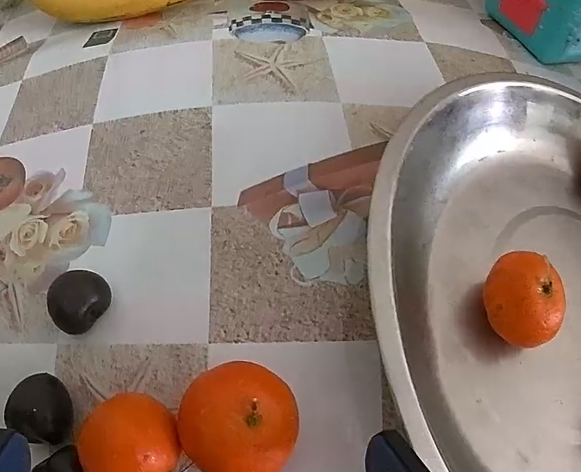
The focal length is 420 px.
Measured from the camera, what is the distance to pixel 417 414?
0.12 metres

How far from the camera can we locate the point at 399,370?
4.78 inches

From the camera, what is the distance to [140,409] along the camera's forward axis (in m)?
0.12

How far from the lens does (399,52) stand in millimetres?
240

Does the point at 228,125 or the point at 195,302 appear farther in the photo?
the point at 228,125

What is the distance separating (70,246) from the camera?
0.18 meters

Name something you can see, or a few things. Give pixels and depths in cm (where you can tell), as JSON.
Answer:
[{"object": "steel tray", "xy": [417, 270], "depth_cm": 16.3}, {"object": "teal box", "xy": [551, 3]}]

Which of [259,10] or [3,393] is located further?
[259,10]

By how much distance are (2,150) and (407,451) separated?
0.840ft

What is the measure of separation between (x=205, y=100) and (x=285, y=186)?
7.0 centimetres

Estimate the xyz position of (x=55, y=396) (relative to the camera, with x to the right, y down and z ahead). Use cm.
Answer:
(-8.5, 5.8, 12.8)

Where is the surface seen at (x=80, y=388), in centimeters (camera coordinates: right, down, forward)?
(-8.4, 6.1, 14.7)

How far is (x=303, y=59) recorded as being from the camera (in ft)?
0.76

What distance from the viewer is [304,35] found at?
0.24 meters

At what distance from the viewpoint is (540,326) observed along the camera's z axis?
13.8 cm

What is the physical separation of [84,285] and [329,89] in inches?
6.25

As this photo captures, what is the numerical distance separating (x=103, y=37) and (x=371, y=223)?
231mm

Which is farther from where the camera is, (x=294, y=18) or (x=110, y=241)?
(x=294, y=18)
